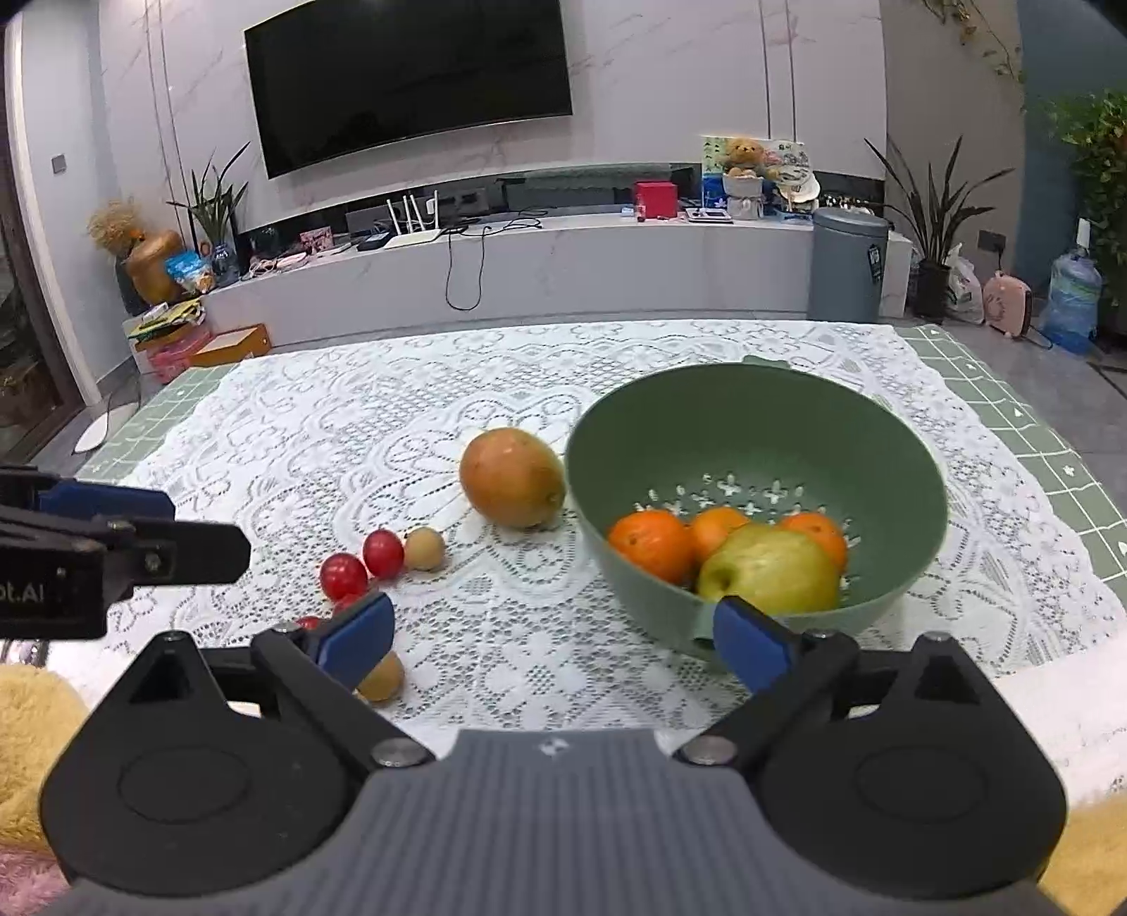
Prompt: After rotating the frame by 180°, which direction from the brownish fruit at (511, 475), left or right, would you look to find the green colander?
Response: left

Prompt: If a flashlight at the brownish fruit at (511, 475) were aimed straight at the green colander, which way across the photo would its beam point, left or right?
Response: right

